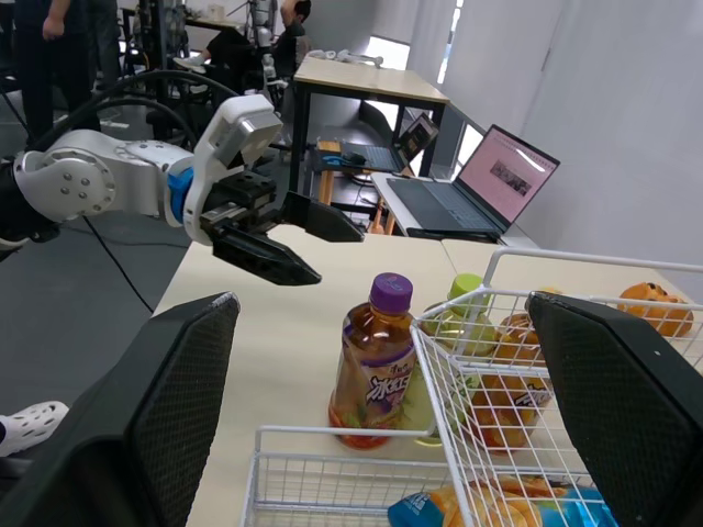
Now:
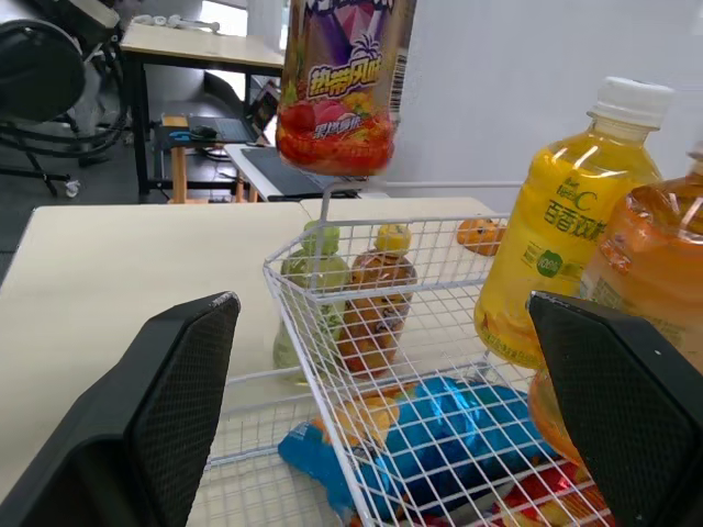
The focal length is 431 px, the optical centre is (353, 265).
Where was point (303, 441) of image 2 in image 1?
[418, 517]
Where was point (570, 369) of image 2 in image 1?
on the gripper
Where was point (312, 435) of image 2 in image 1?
[430, 513]
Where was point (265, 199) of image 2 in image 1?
[404, 231]
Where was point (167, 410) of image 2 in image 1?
on the gripper
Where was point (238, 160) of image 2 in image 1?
[383, 189]
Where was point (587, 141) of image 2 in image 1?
out of view
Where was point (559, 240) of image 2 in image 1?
out of view
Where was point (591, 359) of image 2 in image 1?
on the gripper
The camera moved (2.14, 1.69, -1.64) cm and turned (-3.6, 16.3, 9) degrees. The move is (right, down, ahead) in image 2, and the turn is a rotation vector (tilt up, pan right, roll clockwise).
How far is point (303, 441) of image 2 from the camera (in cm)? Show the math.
In image 1: (418, 517)
Lens distortion: small
Corrected for the turn = (418, 517) rotated by (3.6, -16.3, -9) degrees = (330, 476)
Parallax in y = 476 - 441 = 35 px
Pixels from centre = 476 - 265 = 211 px
Depth = (focal length × move down - pixels from centre × move ahead) / parallax = (431 × 1.69 - 211 × (-1.64)) / 35 = (728.39 - (-346.04)) / 35 = 1074.43 / 35 = 30.7 cm
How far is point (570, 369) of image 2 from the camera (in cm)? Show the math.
In image 1: it moves with the camera, so can't triangulate
Depth by eye ≈ 8.6 cm
